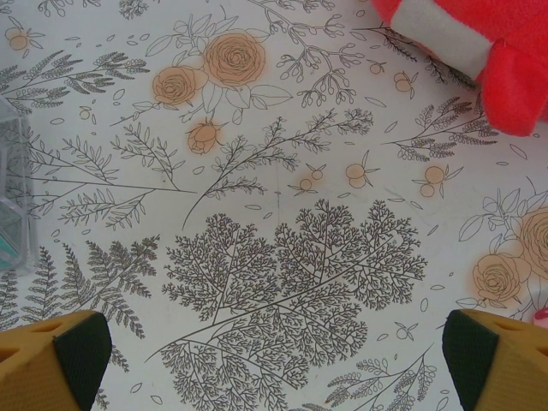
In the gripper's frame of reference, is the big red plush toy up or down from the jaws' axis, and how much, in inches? up 2.8 inches
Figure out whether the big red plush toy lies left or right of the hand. right
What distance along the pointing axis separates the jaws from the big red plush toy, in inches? 4.5 inches
